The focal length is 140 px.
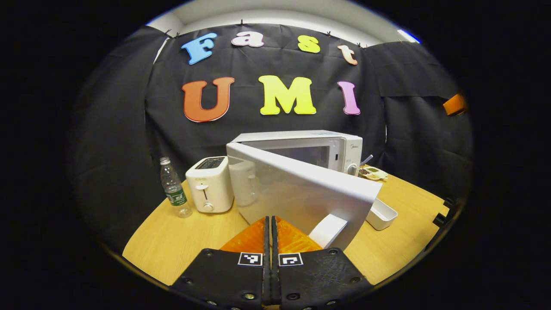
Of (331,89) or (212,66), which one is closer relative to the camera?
(212,66)

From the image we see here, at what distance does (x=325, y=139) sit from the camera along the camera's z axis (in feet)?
1.223

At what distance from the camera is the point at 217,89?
63.8 centimetres

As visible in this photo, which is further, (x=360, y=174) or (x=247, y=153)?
(x=360, y=174)

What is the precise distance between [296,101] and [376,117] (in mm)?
683

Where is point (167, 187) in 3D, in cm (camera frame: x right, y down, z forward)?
(-30.3, 10.2, 29.8)

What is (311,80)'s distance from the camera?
0.754 meters

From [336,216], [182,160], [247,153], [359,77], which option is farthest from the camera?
[359,77]

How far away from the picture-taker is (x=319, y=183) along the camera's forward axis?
12.4cm

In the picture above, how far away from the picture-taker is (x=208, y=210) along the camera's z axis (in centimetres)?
36.6

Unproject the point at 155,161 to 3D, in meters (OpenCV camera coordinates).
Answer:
(-0.687, 0.034, 0.578)

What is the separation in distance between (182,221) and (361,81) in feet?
4.536

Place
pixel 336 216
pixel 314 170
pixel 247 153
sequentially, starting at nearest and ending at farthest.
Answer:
pixel 336 216
pixel 314 170
pixel 247 153

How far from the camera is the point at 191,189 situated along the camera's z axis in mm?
351

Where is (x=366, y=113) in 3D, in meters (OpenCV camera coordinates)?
(0.710, -0.372, 0.826)

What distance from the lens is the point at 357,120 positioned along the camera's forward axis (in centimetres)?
83.7

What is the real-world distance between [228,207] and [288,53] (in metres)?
1.045

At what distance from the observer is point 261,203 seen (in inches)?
8.95

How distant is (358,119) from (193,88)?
1.107 metres

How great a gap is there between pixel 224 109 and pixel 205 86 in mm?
211

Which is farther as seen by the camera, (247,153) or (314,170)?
(247,153)

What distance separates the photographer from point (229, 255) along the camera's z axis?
0.063 meters

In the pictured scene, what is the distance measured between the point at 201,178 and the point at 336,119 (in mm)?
849
